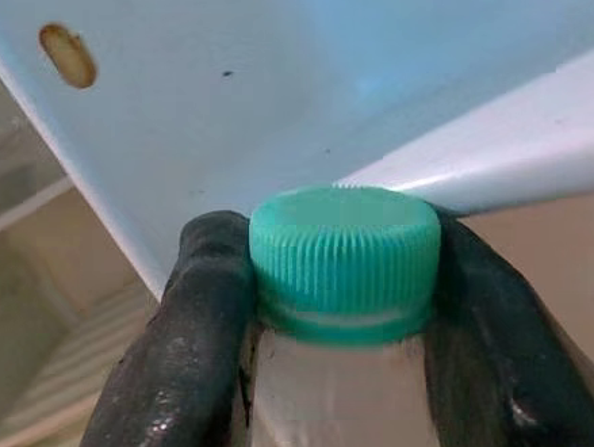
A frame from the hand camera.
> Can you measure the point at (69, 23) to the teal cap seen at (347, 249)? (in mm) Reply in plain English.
Straight-line distance, the point at (69, 23) to the teal cap seen at (347, 249): 77 millimetres.
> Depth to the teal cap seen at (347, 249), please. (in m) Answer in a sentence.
The camera sees the teal cap seen at (347, 249) at a depth of 0.074 metres.
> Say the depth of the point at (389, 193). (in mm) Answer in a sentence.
The distance from the camera to the point at (389, 193) is 86 millimetres.
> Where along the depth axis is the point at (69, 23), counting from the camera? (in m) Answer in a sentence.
The range from the camera to the point at (69, 23) is 0.108 metres.
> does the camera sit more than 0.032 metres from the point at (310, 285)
Yes.
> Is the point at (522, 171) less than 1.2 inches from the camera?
No.
